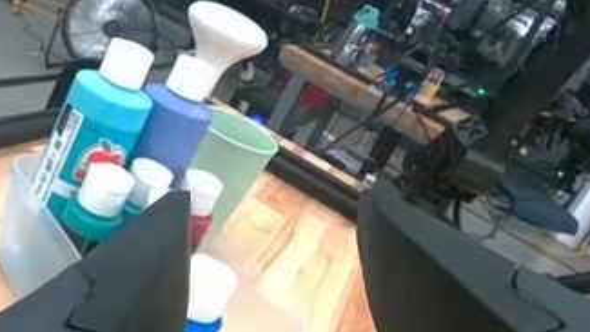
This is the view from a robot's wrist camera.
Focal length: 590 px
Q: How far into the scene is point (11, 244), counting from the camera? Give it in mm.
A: 349 mm
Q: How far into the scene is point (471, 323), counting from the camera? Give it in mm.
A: 72 mm
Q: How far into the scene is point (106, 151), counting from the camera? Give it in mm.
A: 335 mm
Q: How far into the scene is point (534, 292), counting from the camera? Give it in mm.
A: 72 mm
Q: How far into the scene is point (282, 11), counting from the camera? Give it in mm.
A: 4507 mm
